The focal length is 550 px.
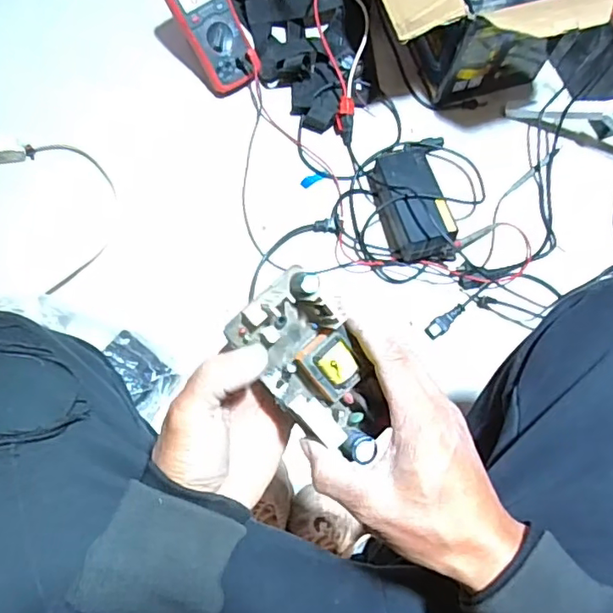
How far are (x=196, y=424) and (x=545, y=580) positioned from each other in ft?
0.687

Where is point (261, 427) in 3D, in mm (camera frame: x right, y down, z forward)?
(-31, 83, 376)

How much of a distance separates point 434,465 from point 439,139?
0.703m

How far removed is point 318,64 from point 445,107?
22.6 cm

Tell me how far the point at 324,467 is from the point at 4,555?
20.2cm

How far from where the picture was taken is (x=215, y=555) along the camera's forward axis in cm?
32.6

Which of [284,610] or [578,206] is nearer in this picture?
[284,610]

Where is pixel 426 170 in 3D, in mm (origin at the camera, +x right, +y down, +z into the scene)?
(183, -208, 837)

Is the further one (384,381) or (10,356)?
(10,356)

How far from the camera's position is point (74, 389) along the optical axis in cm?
38.9

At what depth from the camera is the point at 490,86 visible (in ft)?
2.967

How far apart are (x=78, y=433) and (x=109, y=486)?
41 mm

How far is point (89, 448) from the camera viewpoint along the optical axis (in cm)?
37.2

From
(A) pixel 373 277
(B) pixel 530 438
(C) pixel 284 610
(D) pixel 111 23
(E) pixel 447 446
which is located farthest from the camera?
(D) pixel 111 23

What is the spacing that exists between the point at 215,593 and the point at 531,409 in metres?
0.276

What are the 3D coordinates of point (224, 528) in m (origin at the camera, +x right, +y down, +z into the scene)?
(-0.049, 0.134, 0.329)

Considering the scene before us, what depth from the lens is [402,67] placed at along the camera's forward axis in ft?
3.070

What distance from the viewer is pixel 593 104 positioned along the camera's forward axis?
84.6 centimetres

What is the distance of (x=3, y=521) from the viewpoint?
33.7 cm

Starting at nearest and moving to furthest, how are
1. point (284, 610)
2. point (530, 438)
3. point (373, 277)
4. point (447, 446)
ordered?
point (447, 446)
point (284, 610)
point (530, 438)
point (373, 277)

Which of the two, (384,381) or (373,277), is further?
(373,277)

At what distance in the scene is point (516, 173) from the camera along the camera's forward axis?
895mm

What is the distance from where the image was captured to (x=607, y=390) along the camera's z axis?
0.407 m
